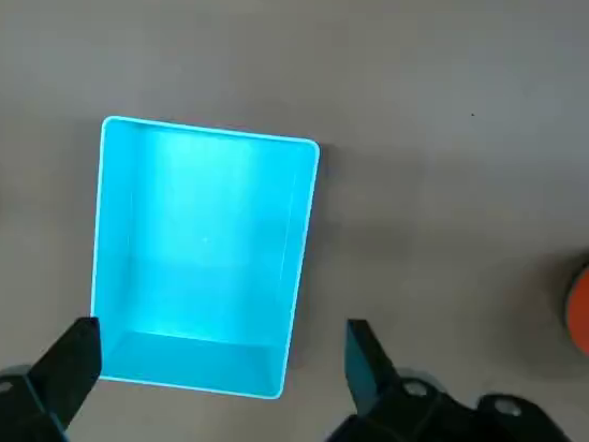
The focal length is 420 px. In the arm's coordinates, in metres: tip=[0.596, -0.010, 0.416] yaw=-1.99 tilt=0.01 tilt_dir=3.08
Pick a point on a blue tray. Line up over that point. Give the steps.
Blue tray: at (201, 221)
Going straight down, the gripper lands at: (245, 185)
Gap right in the picture ≈ -0.061 m
Gap up in the picture ≈ -0.050 m
Picture right, in the arm's axes = (cos(yaw), sin(yaw)) = (cos(-1.99), sin(-1.99)) = (-0.407, -0.913)
Picture up, in the arm's axes = (-sin(yaw), cos(yaw)) = (0.913, -0.407)
Move = gap right × picture right + gap up × picture up = -0.061 × (-0.407, -0.913) + (-0.050) × (0.913, -0.407) = (-0.021, 0.076) m
Goal = tip + move = (0.596, -0.010) + (-0.021, 0.076) = (0.575, 0.066) m
Length of the move = √((-0.021)² + 0.076²) = 0.079 m
Lined up already (within 0.02 m)? 0.079 ≥ 0.02, so no
